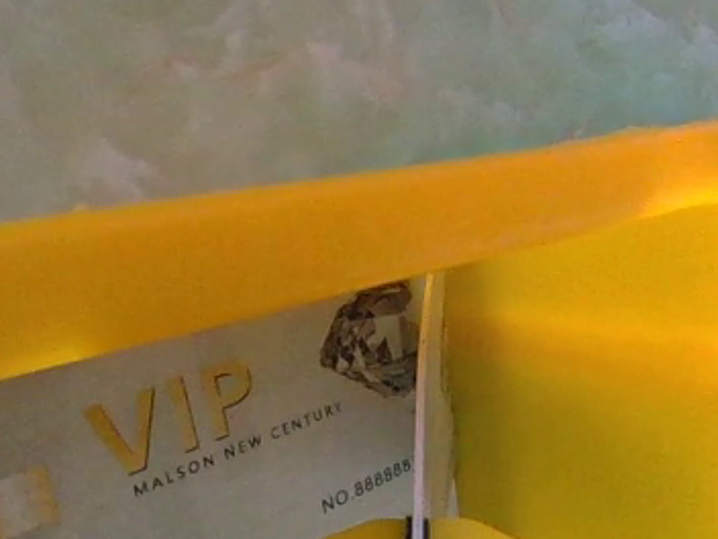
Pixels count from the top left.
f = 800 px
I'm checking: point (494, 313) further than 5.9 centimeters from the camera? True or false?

true

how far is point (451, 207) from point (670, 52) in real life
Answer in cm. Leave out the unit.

17.2

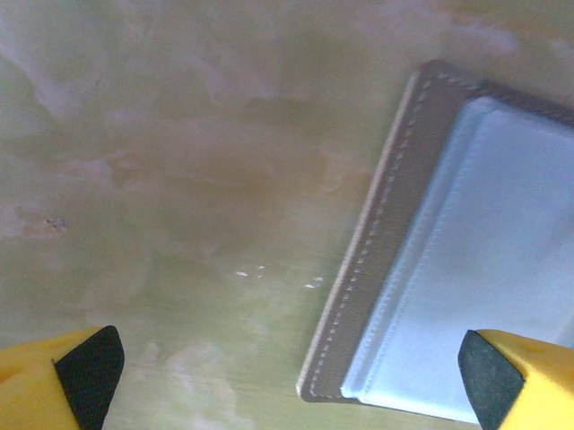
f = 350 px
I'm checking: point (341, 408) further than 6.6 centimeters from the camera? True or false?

true

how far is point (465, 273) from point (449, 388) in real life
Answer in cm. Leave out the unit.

4.2

